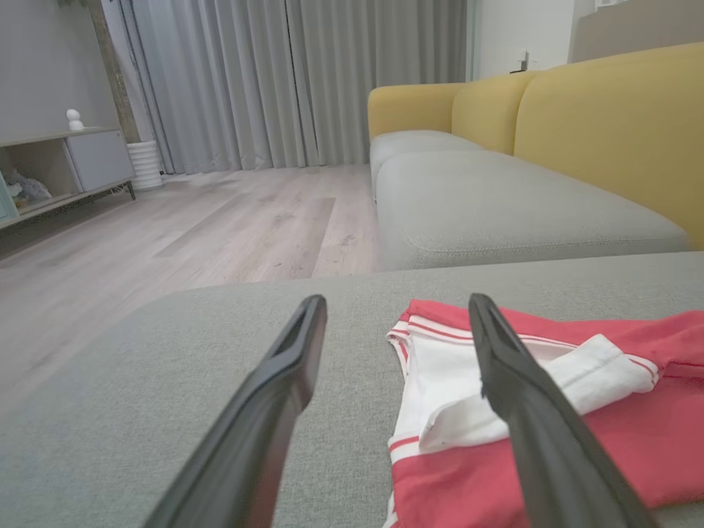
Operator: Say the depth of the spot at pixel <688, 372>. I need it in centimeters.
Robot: 18.6 centimeters.
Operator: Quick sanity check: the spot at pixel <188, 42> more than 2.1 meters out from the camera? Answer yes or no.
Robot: Yes.
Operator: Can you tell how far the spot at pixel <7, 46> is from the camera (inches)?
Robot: 85.8 inches.
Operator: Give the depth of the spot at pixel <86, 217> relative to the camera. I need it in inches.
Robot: 95.0 inches.
